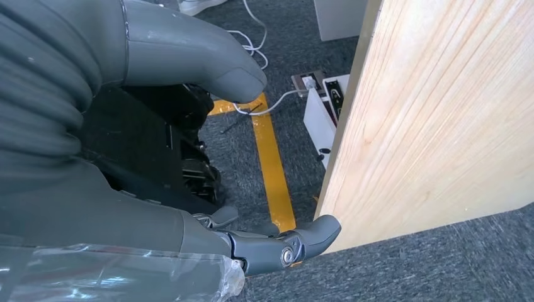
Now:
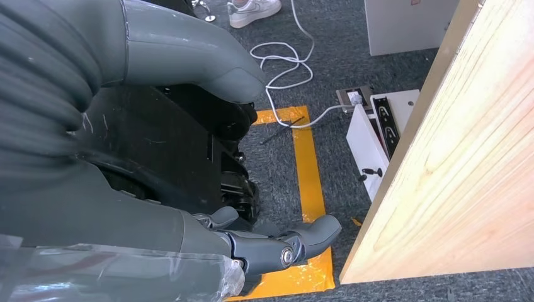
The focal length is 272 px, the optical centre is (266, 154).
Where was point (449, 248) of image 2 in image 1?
[396, 211]
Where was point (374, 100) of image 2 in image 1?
[326, 83]
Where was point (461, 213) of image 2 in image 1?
[400, 178]
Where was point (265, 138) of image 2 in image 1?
[225, 127]
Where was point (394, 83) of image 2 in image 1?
[344, 67]
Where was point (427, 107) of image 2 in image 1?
[357, 83]
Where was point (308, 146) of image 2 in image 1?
[268, 132]
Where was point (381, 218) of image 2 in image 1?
[334, 188]
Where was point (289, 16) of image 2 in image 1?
[240, 3]
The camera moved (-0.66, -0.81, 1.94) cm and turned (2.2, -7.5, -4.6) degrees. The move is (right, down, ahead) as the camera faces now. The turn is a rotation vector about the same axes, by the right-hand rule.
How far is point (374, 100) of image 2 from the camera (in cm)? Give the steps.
Same point in image 1: (326, 83)
Lens distortion: small
With the camera's turn undone = (326, 83) rotated by (-2.2, 7.5, 4.6) degrees = (369, 98)
Shift in x = 369 − 374 = -5 px, too small to triangulate
Depth ≈ 73.3 cm
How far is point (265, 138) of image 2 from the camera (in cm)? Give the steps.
Same point in image 1: (225, 127)
Lens distortion: small
With the camera's turn undone = (225, 127) rotated by (-2.2, 7.5, 4.6) degrees = (263, 136)
Shift in x = 263 − 265 = -2 px, too small to triangulate
Depth ≈ 89.3 cm
